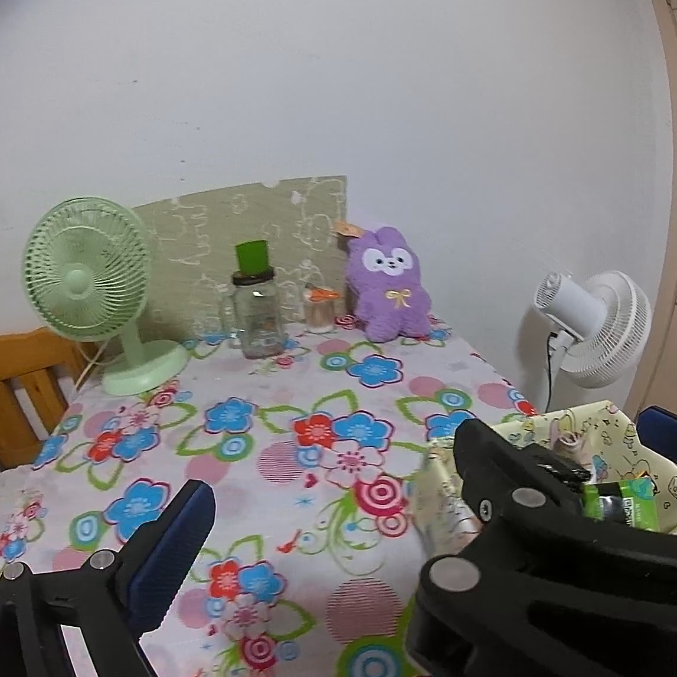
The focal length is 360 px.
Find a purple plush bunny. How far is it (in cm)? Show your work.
Location: (382, 271)
Edges: (357, 293), (420, 277)
Size in the image = sqrt((420 - 357)^2 + (293 - 277)^2) = 65 px
Actual size ≈ 11.6 cm
Depth = focal length * actual size / size in the image = 360 * 11.6 / 65 = 64.2 cm
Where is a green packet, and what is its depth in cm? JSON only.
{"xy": [625, 503], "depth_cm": 18.6}
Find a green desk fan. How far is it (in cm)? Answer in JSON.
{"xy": [87, 260], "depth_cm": 35.7}
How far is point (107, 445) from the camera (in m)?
0.404
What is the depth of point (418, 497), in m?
0.278
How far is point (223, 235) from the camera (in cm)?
60.3
